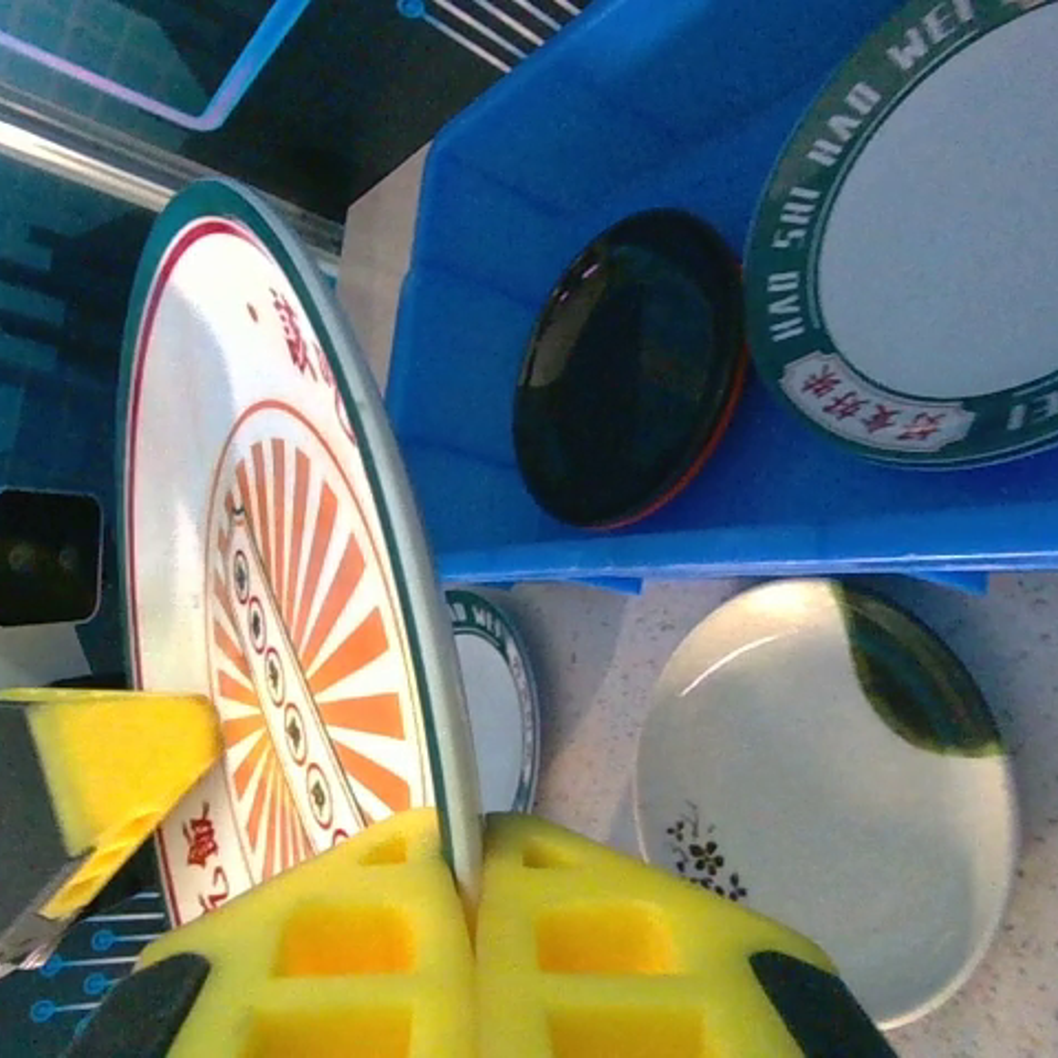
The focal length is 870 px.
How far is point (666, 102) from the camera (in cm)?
39.2
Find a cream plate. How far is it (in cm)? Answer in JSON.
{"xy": [825, 781], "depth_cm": 31.1}
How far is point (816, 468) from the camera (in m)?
0.333
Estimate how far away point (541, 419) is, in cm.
43.8
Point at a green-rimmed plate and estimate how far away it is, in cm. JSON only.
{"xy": [957, 254], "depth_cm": 29.0}
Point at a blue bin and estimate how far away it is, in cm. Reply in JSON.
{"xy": [660, 100], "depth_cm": 39.1}
